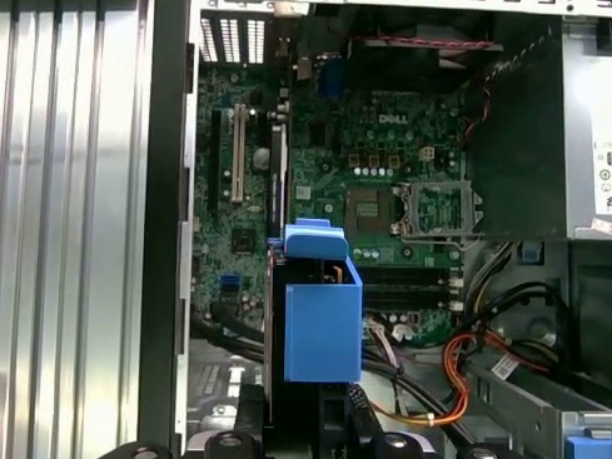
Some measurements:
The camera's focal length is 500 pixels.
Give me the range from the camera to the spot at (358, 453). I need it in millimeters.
118 mm.

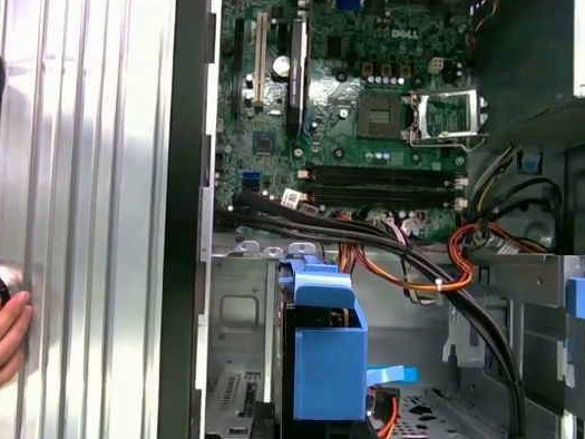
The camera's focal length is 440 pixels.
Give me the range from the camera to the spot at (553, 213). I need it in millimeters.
437 mm.

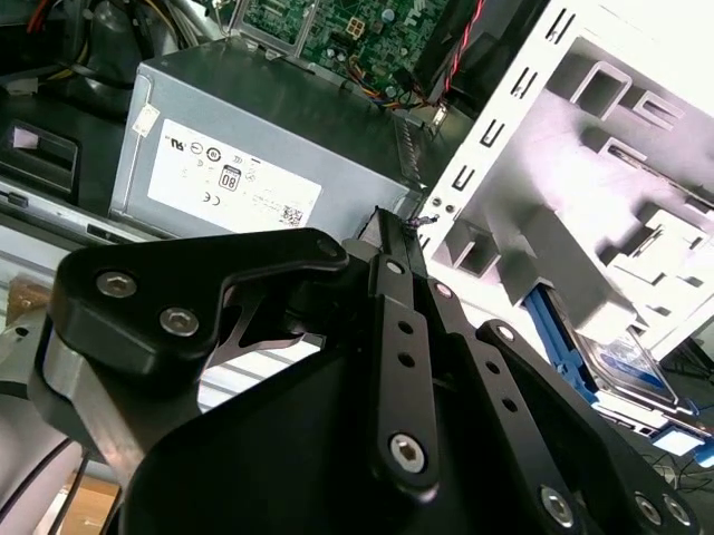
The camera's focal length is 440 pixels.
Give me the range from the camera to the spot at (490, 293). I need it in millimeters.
431 mm.

